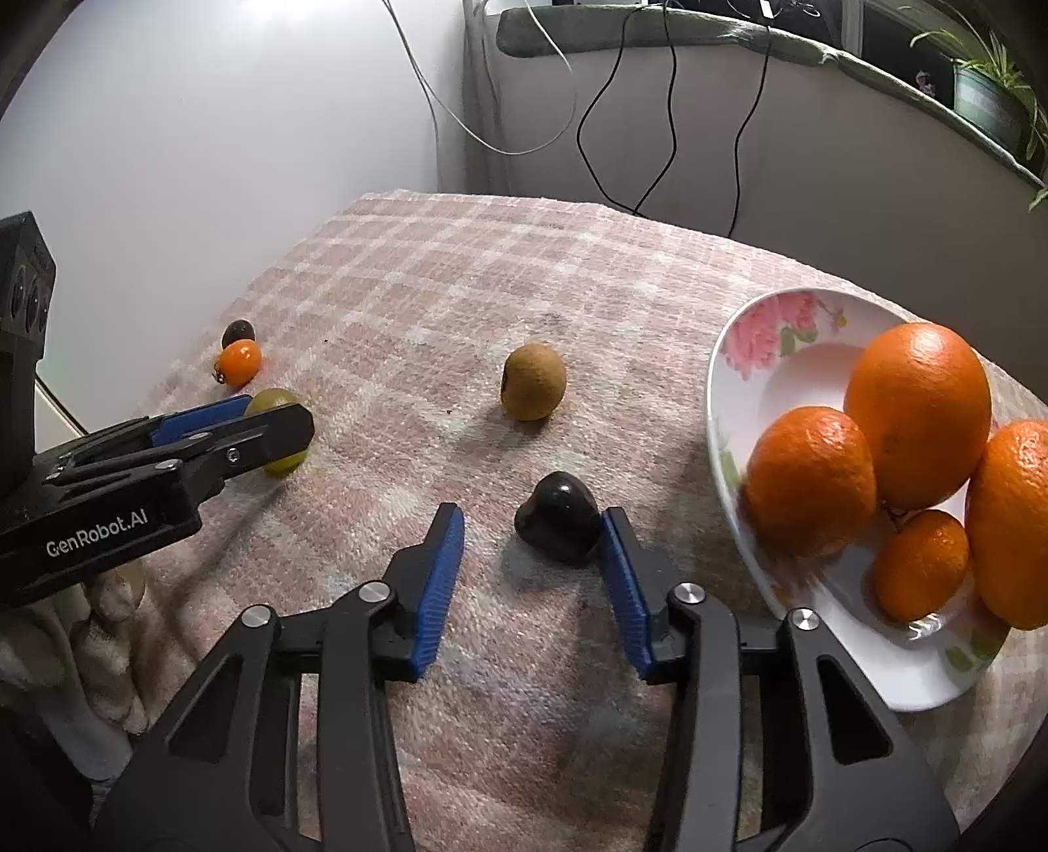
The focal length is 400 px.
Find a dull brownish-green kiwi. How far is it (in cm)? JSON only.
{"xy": [533, 381], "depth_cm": 14.3}
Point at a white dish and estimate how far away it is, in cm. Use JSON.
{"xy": [739, 328], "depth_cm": 13.3}
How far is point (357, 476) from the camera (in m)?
0.145
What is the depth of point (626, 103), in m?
0.373
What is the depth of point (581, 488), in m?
0.117
